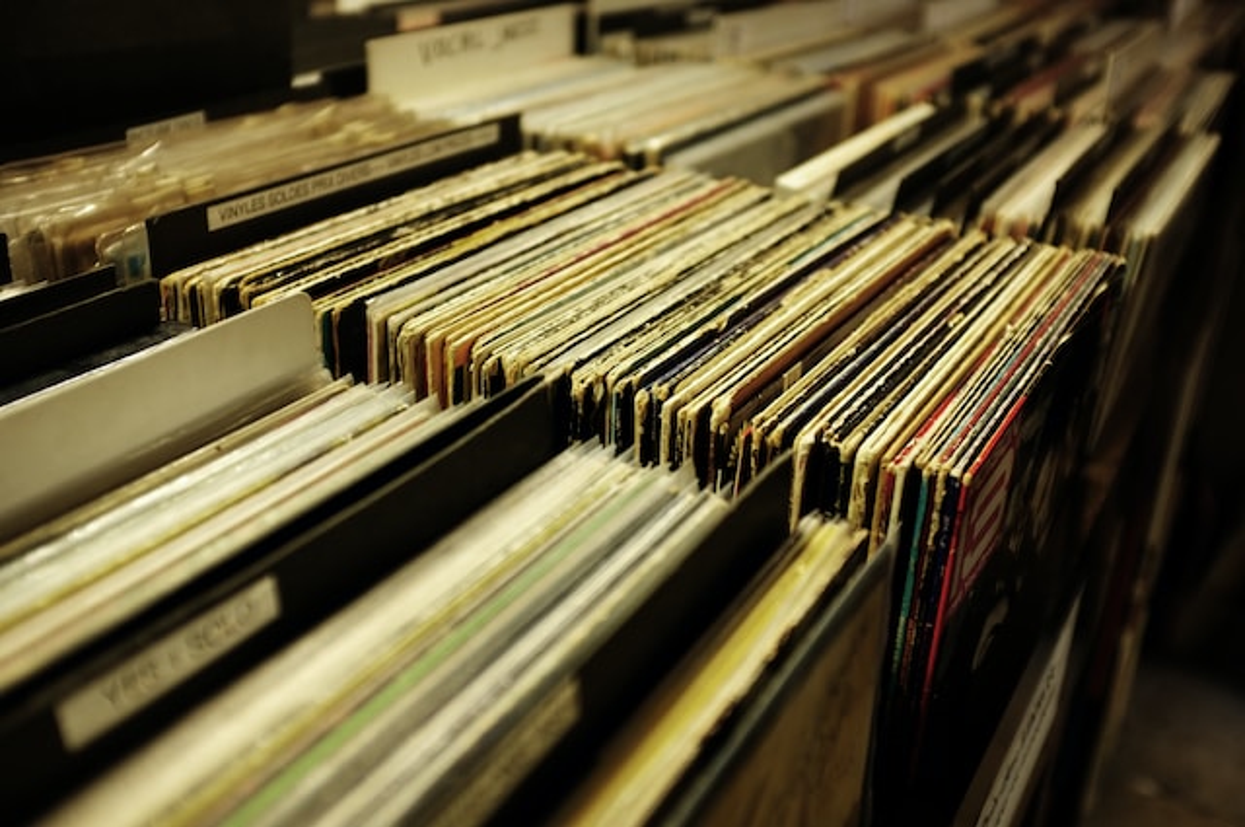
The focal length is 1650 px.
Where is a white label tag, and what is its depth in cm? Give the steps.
Position in the image: (351, 178)
Opposite edges: (211, 220), (498, 131)
Apparent size = √((498 - 211)² + (220 - 131)²) = 300 px
Physical size ≈ 18.0 cm
Distance from the camera = focal length · physical size / apparent size = 1650 · 18.0 / 300 = 99.0 cm
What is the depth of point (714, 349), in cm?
84.3
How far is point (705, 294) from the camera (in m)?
0.906
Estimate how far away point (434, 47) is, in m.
1.269
